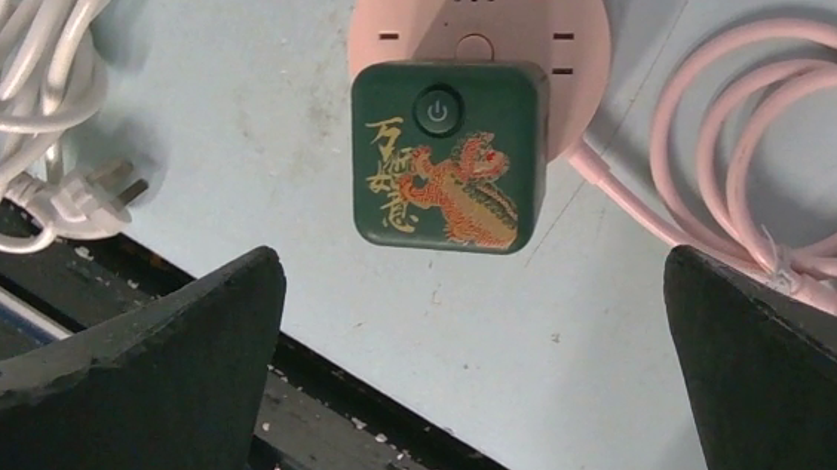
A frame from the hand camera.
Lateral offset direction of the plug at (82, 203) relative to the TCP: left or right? left
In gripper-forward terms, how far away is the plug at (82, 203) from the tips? approx. 92mm
